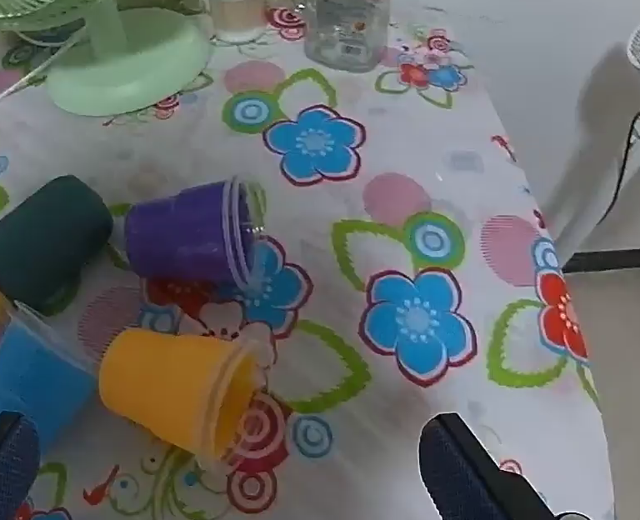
Q1. Please tell me the depth of the spot at pixel <592, 131> as seen from the camera.
A: 78cm
B: 32cm
C: 50cm
A1. A

Q2. How far into the scene is the spot at pixel <147, 356>, counting from the camera?
A: 56cm
B: 26cm
C: 12cm
A2. B

Q3. So is the spot at pixel <457, 120> further from the camera than 18cm, would you say?
A: No
B: Yes
A3. B

Q4. Compare the spot at pixel <165, 10> with the spot at pixel <489, 151>: which one is closer to the camera?
A: the spot at pixel <165, 10>
B: the spot at pixel <489, 151>
A4. B

Q5. For this image, determine the depth of the spot at pixel <610, 117>.
A: 75cm
B: 23cm
C: 42cm
A5. A

Q6. Tell me the distance between the camera and the spot at pixel <453, 127>.
A: 13cm
B: 24cm
C: 44cm
D: 7cm
A6. C

Q7. The spot at pixel <489, 151> is how far from the spot at pixel <147, 356>?
A: 19cm
B: 6cm
C: 33cm
D: 10cm
A7. C

